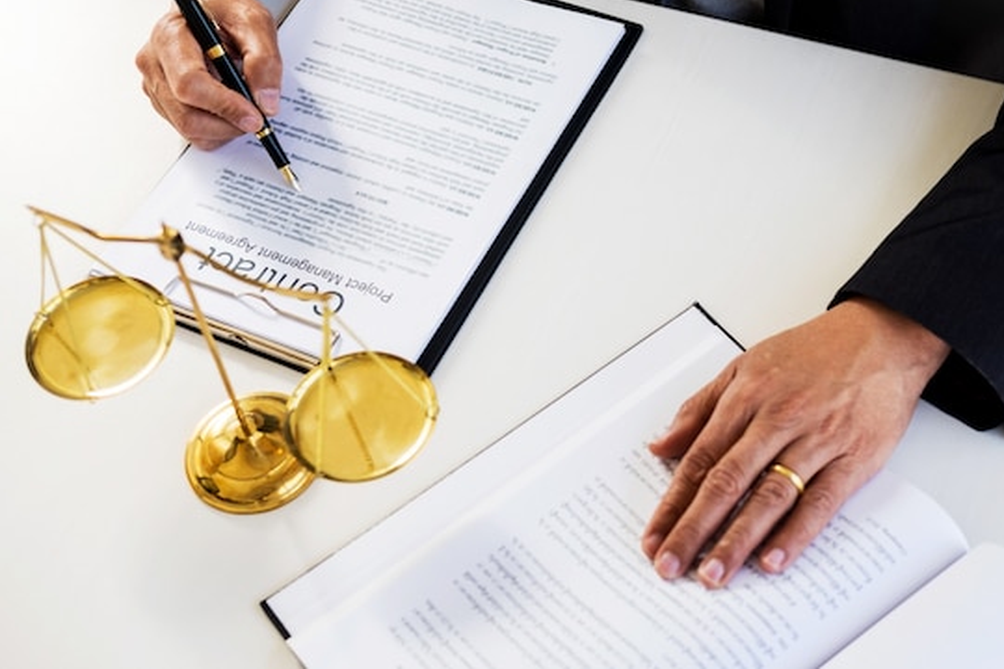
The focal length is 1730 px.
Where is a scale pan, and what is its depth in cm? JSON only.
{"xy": [99, 337], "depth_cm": 81.0}
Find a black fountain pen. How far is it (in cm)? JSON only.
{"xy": [222, 60], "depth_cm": 97.5}
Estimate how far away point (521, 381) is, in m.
0.904
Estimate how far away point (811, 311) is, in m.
0.924
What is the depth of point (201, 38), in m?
0.972
